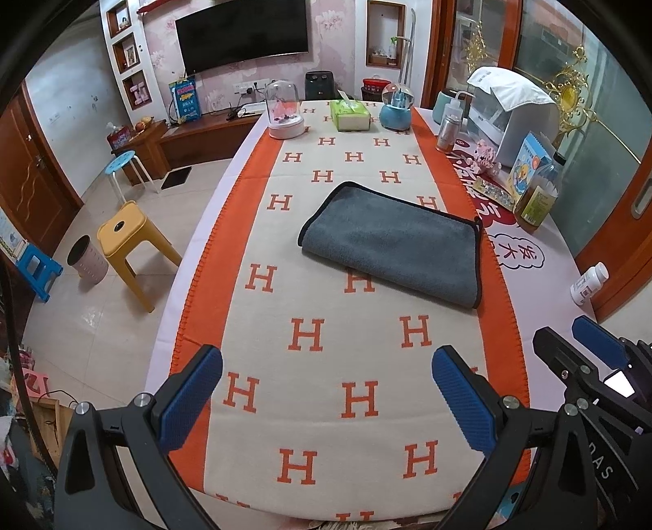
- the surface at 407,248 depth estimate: 38 cm
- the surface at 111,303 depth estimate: 120 cm
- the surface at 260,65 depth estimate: 152 cm
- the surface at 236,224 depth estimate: 44 cm
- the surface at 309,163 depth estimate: 55 cm
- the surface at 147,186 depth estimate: 186 cm
